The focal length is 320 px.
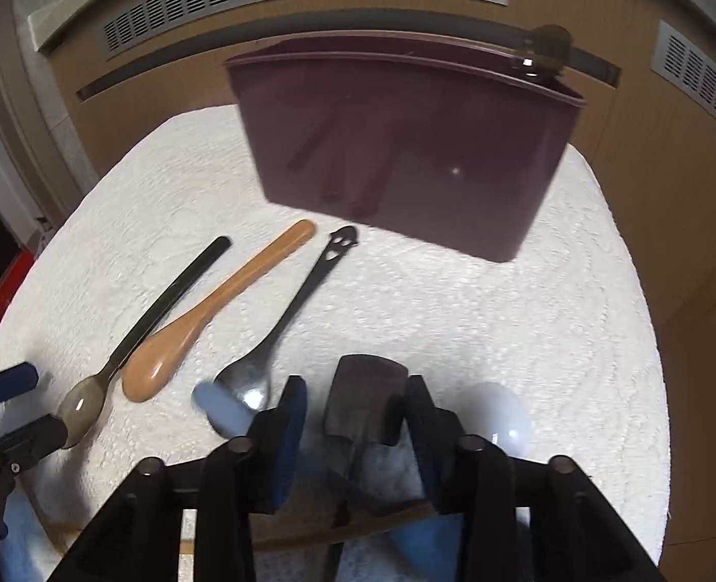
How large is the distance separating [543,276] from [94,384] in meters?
0.27

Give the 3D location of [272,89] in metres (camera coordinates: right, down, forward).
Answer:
(-0.044, -0.106, 0.135)

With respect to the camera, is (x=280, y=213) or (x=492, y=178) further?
(x=280, y=213)

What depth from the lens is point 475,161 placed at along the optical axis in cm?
13.0

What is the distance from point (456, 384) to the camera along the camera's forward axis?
0.431ft

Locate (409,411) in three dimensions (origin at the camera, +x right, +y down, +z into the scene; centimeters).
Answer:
(1.7, 3.8, 9.5)

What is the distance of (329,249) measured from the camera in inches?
7.07

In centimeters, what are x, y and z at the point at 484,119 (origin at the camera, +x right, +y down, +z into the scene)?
(5.3, -7.3, 11.2)

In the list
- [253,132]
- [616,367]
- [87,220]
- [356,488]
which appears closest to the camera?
[356,488]

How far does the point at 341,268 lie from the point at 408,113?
89 millimetres

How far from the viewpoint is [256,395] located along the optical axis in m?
0.12

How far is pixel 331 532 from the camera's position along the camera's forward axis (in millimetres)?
93

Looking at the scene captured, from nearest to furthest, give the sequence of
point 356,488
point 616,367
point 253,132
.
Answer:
point 356,488, point 616,367, point 253,132

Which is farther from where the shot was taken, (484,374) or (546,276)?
(546,276)

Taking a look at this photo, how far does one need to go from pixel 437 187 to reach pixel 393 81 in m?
0.06

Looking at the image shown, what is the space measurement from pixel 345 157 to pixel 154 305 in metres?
0.14

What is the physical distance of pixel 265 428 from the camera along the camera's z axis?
0.08 meters

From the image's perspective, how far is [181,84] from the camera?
1.124 feet

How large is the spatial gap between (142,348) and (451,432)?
15.2cm

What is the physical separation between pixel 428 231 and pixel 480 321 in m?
0.06

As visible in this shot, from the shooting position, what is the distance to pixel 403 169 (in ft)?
0.49

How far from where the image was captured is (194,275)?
0.556ft

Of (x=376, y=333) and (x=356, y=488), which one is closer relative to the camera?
(x=356, y=488)
